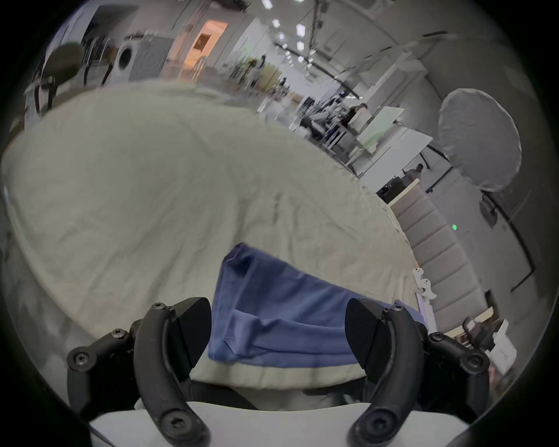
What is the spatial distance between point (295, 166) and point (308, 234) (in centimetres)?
28.6

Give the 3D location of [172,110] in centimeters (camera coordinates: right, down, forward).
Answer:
(-33.5, -35.9, 36.7)

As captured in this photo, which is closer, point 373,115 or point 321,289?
point 321,289

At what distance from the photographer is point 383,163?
2873 millimetres

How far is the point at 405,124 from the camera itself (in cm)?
262.6

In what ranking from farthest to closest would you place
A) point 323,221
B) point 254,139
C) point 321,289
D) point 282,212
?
point 254,139 > point 323,221 > point 282,212 > point 321,289

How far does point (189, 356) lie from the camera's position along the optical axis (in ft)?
0.201

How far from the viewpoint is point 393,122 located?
308.8 cm

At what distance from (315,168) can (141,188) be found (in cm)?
59.3

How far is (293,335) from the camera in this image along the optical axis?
184 mm

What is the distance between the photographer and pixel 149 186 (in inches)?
7.73

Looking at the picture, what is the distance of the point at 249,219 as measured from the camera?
0.271 meters

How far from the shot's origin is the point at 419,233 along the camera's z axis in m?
0.932

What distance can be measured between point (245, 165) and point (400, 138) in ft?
12.758

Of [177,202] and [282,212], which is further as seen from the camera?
[282,212]

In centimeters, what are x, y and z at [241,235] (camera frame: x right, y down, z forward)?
(-5.7, 1.7, 24.1)

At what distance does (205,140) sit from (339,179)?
60.5 cm

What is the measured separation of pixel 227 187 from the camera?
0.289 meters

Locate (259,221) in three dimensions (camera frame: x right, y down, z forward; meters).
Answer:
(-0.034, -0.005, 0.281)

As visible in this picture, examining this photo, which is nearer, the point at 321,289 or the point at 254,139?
the point at 321,289

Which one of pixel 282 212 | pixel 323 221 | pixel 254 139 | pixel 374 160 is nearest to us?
pixel 282 212

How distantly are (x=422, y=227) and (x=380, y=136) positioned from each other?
3.322 meters

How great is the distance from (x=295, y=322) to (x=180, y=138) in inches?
16.69
